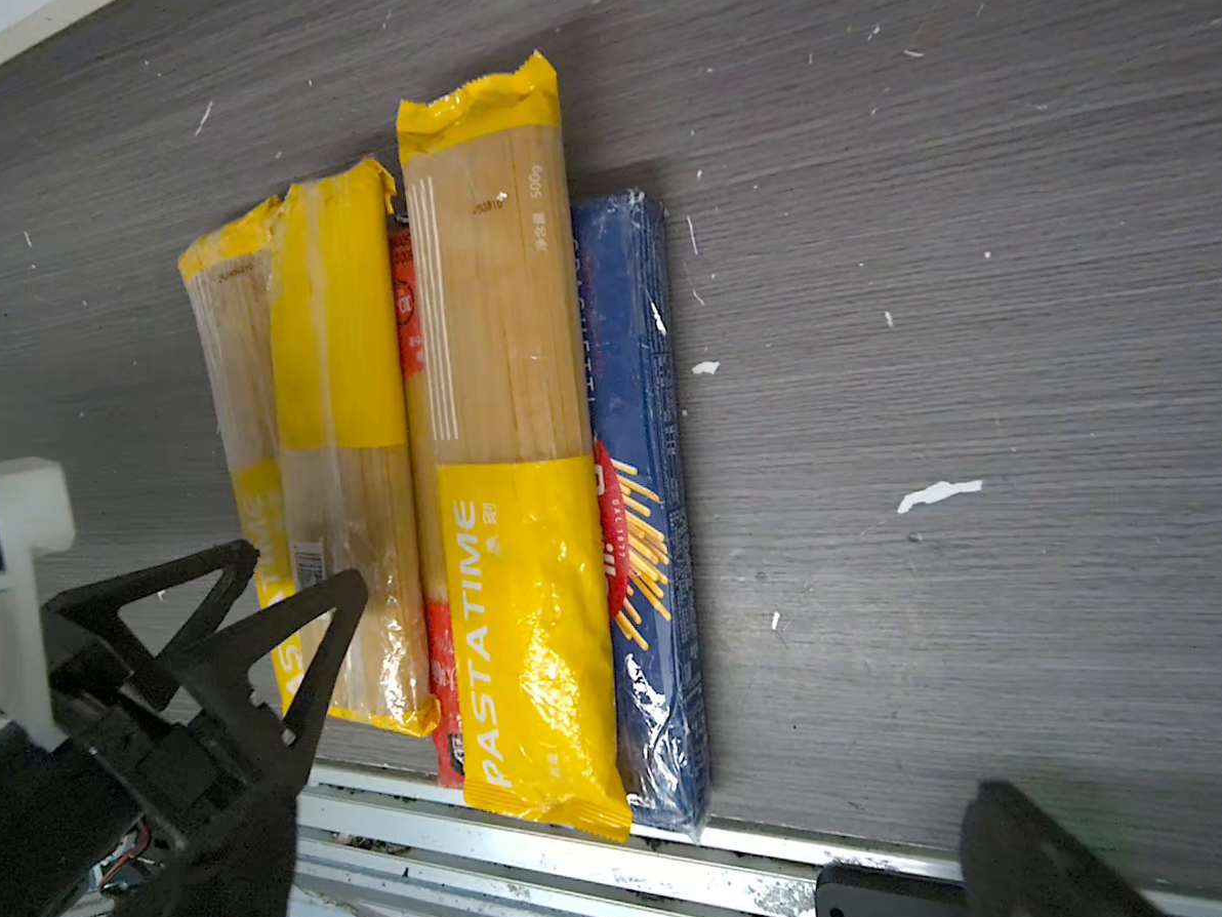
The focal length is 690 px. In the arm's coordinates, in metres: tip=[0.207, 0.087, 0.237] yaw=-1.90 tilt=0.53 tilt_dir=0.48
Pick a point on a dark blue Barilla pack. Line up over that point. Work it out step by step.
Dark blue Barilla pack: at (621, 225)
Where the gripper would land: (853, 490)
Error right in the picture ≈ -0.098 m
Error up in the picture ≈ 0.106 m
Picture right, in the arm's axes = (cos(yaw), sin(yaw)) = (cos(-1.90), sin(-1.90)) = (-0.323, -0.946)
Picture up, in the arm's axes = (-sin(yaw), cos(yaw)) = (0.946, -0.323)
Move = error right × picture right + error up × picture up = -0.098 × (-0.323, -0.946) + 0.106 × (0.946, -0.323) = (0.132, 0.058) m
Target = tip + move = (0.207, 0.087) + (0.132, 0.058) = (0.339, 0.145) m
Distance to move = √(0.132² + 0.058²) = 0.144 m
Already lined up (within 0.02 m)? 0.144 ≥ 0.02, so no
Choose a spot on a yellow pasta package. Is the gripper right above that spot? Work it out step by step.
Yellow pasta package: at (478, 140)
Where the gripper would land: (853, 490)
Error right in the picture ≈ -0.152 m
Error up in the picture ≈ 0.138 m
Picture right, in the arm's axes = (cos(yaw), sin(yaw)) = (cos(-1.90), sin(-1.90)) = (-0.323, -0.946)
Picture up, in the arm's axes = (-sin(yaw), cos(yaw)) = (0.946, -0.323)
Move = error right × picture right + error up × picture up = -0.152 × (-0.323, -0.946) + 0.138 × (0.946, -0.323) = (0.180, 0.099) m
Target = tip + move = (0.207, 0.087) + (0.180, 0.099) = (0.387, 0.186) m
Distance to move = √(0.180² + 0.099²) = 0.205 m
Lined up (within 0.02 m)? 0.205 ≥ 0.02, so no
